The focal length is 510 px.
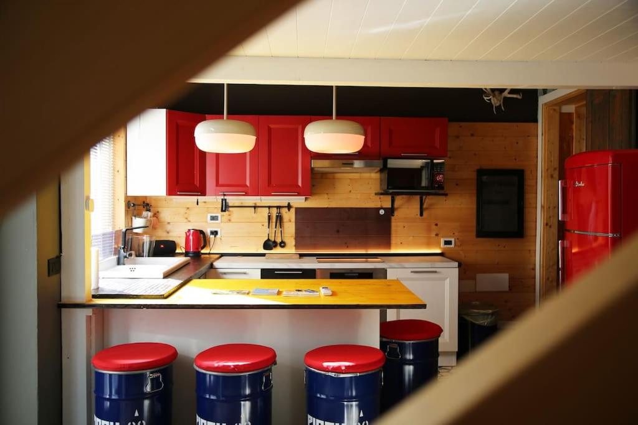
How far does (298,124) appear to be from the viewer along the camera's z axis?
15.1 feet

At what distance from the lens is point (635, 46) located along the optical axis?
2.94m

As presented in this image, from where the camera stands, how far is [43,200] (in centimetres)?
239

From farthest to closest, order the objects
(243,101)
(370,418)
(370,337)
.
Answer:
(243,101) > (370,337) > (370,418)

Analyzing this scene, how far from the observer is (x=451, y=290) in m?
4.45

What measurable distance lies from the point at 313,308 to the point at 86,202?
4.20 feet

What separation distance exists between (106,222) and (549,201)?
4100 mm

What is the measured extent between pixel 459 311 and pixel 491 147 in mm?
1647

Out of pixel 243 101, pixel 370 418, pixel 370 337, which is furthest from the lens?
pixel 243 101

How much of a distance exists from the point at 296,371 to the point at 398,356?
0.57 metres

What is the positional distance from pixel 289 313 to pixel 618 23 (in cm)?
228

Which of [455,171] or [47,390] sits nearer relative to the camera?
[47,390]

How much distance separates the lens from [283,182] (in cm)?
464

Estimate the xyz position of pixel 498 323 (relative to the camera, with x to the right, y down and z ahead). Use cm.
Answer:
(176, 109, 499)

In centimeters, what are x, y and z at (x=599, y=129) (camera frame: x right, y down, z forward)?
(241, -72, 436)

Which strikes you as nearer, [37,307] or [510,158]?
[37,307]

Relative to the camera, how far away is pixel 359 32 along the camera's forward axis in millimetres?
2652

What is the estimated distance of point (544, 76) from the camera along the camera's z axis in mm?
3281

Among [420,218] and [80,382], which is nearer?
[80,382]

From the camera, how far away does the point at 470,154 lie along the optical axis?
16.4 ft

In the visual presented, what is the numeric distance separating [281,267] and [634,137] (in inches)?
118

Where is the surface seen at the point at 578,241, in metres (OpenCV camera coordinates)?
(1.90, 0.21, 3.72)

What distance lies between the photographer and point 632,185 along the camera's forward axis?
3355 millimetres
